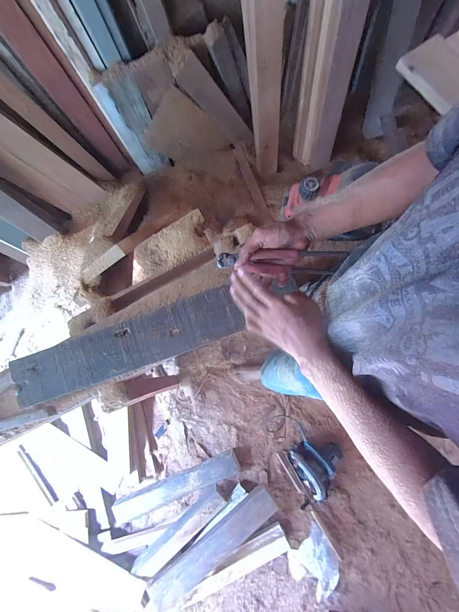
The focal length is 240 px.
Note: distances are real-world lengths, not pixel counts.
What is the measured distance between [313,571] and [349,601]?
8.06 inches

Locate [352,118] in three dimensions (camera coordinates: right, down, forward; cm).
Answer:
(57.4, -87.1, 110.1)

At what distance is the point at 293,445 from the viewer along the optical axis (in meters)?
1.075

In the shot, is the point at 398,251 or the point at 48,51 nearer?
the point at 398,251

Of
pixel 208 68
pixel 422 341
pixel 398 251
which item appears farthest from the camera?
pixel 208 68

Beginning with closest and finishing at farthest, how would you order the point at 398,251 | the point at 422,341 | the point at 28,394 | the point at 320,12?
the point at 422,341 < the point at 398,251 < the point at 28,394 < the point at 320,12

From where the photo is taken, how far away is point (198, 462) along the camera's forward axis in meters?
1.109

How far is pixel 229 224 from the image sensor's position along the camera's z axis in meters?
1.153

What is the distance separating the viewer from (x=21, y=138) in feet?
2.637

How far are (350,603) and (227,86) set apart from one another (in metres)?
2.246

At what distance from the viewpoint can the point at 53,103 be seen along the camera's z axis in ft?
2.715

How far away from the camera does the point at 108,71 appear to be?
31.86 inches

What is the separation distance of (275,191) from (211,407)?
3.709 feet

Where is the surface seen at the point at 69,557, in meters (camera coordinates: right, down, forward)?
(-0.697, 1.094, 1.032)

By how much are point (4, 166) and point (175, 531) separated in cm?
158.3

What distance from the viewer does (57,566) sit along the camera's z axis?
1.025 meters

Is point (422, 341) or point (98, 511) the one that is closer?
point (422, 341)

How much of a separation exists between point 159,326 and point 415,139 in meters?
1.514

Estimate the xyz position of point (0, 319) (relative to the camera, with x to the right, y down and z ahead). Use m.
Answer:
(-1.192, 0.071, 1.234)

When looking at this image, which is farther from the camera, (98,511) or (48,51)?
(98,511)

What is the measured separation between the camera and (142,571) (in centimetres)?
96.1

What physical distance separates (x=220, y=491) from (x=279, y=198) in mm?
1409

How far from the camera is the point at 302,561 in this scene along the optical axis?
1011 mm
